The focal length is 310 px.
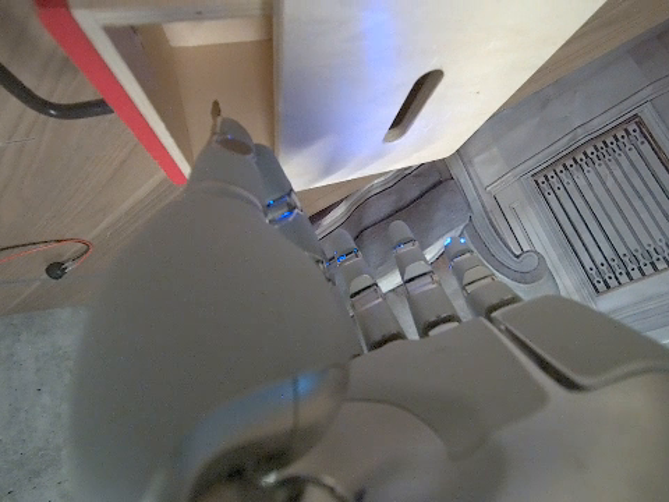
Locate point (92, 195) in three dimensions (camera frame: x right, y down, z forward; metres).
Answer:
(-0.258, -0.054, 0.346)

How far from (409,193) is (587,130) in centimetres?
26.5

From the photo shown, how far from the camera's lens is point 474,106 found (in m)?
0.188

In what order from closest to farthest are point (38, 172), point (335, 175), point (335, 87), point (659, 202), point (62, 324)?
1. point (335, 87)
2. point (335, 175)
3. point (38, 172)
4. point (659, 202)
5. point (62, 324)

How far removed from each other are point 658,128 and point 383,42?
0.482 meters

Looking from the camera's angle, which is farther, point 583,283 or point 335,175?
point 583,283

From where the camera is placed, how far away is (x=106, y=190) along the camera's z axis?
34.3cm

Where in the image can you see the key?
[215,108]

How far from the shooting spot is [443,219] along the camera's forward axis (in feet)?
1.722

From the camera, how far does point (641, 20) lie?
1.190ft

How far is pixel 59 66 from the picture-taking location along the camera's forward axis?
0.202m

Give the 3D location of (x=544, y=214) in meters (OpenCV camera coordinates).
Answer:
(0.315, -0.050, 0.453)

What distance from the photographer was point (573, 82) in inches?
16.97

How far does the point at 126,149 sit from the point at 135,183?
2.46 inches

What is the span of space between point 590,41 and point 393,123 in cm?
36.2

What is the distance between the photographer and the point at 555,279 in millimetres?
443

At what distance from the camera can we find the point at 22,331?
687 millimetres

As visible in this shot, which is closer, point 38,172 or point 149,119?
point 149,119
